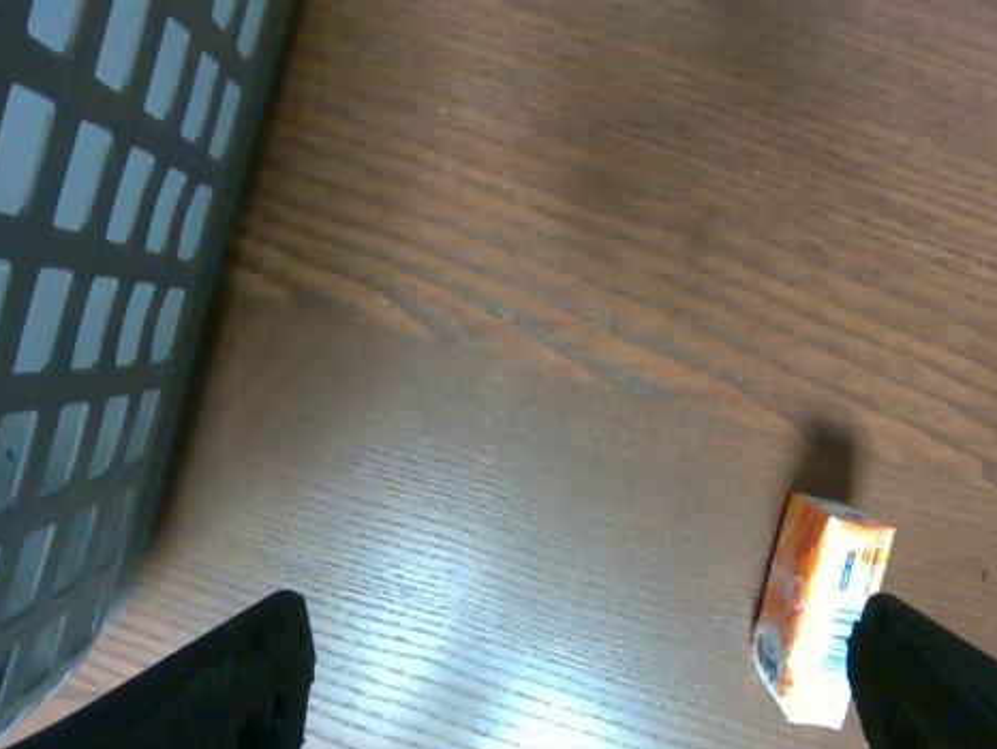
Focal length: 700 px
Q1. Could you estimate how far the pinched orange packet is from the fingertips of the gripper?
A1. 17.6 centimetres.

